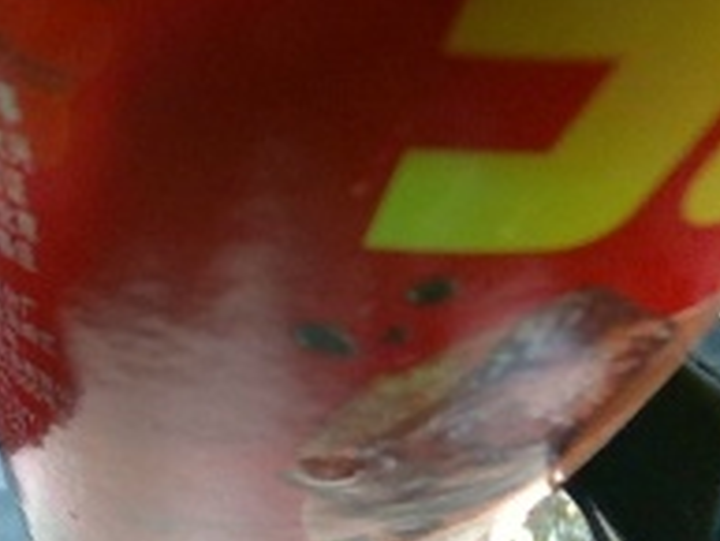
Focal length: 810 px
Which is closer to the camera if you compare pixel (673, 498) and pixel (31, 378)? pixel (31, 378)
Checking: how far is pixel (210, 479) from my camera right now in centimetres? 6.0
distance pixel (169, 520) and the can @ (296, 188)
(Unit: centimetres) 3.7
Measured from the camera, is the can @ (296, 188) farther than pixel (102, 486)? No.
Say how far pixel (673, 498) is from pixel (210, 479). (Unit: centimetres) 4.9
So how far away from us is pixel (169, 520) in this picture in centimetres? 6.5
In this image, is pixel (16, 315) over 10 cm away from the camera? No.
